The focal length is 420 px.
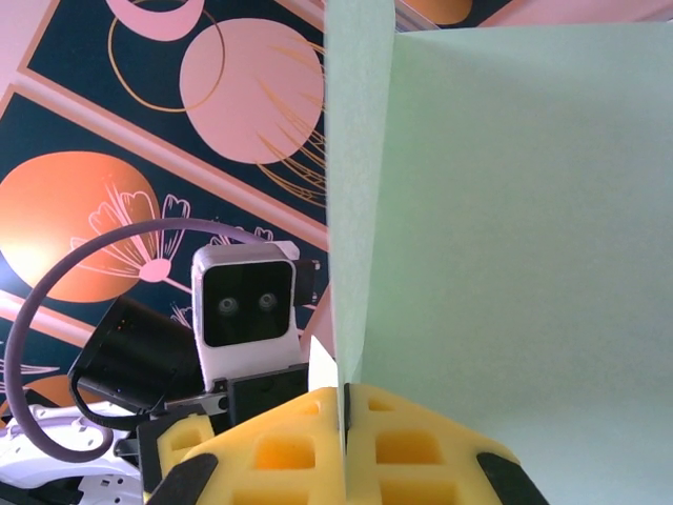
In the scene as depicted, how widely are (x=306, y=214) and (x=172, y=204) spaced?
0.781 feet

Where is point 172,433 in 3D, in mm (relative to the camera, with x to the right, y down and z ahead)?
(-62, 68, 158)

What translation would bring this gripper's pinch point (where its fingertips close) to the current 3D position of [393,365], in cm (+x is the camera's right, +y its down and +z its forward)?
(2.6, 1.9, 11.1)

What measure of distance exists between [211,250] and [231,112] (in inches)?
24.10

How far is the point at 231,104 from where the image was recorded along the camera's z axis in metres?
0.728

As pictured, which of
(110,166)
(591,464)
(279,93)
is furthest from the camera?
(279,93)

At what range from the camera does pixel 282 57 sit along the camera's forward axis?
2.452ft

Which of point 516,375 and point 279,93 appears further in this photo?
point 279,93

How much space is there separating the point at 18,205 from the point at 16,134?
4.49 inches

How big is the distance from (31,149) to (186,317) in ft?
1.213

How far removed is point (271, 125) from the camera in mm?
758

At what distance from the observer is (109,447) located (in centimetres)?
31.1

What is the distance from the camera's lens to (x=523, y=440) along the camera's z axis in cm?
19.2

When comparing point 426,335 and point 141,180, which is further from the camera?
point 141,180

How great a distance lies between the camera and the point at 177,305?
2.424 feet

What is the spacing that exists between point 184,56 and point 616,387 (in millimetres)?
753

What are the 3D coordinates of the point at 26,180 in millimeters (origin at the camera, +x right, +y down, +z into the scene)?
(-505, -125, 671)

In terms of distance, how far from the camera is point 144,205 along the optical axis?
2.344 ft

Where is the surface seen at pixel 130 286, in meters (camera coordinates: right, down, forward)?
(-0.359, 0.052, 0.723)

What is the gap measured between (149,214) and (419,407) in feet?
2.400

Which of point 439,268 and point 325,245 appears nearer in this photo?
point 439,268

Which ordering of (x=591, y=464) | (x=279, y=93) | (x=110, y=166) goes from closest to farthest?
(x=591, y=464) → (x=110, y=166) → (x=279, y=93)

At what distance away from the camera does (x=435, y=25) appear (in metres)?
0.753

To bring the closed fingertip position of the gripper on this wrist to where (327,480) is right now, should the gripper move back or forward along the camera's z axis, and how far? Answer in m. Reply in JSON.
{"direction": "back", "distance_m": 0.036}

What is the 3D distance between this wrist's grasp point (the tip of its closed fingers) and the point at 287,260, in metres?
0.108

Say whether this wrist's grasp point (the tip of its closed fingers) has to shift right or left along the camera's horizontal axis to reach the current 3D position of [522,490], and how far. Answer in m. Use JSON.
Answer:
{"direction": "right", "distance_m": 0.022}

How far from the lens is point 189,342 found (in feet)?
0.855
